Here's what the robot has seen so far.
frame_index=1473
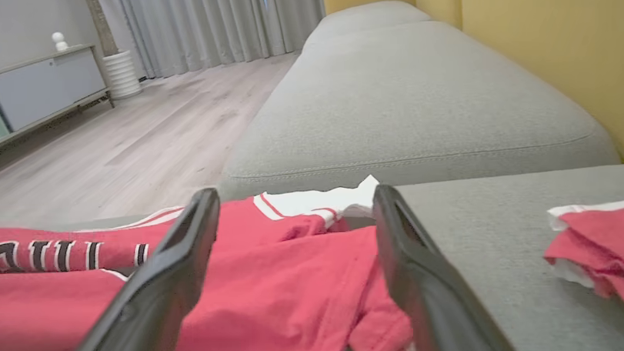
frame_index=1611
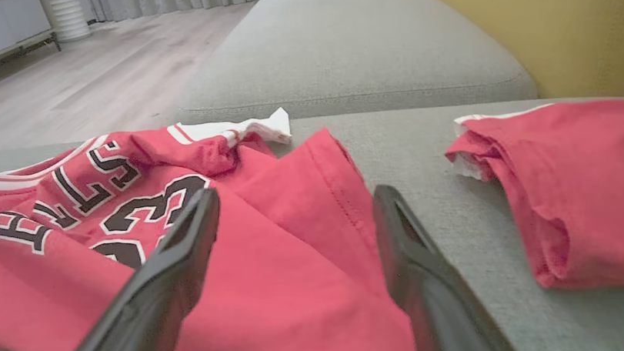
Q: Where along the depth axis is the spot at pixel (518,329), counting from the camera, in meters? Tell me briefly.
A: The camera is 0.171 m from the spot at pixel (518,329).
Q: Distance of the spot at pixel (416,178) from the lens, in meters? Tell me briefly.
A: Depth: 0.269 m.
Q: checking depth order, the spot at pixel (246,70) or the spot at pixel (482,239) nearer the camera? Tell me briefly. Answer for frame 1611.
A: The nearer one is the spot at pixel (482,239).
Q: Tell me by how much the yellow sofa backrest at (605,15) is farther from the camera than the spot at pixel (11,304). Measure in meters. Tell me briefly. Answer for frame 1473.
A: Approximately 0.308 m.
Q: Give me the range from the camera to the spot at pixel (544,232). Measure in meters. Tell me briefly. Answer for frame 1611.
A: 0.180 m, roughly.
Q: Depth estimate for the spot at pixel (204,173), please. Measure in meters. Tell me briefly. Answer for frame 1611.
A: Maybe 0.283 m.
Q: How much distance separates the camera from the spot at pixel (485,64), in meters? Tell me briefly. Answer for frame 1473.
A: 0.730 m or so.
